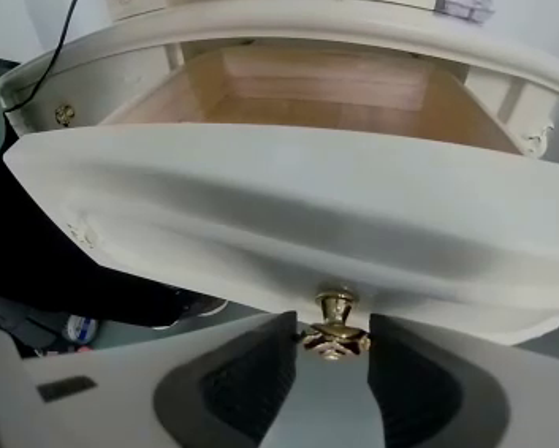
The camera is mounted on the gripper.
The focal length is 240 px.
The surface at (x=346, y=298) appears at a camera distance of 0.103 meters.
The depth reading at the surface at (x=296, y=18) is 0.162 meters.
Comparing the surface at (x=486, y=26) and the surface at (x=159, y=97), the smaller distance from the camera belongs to the surface at (x=159, y=97).
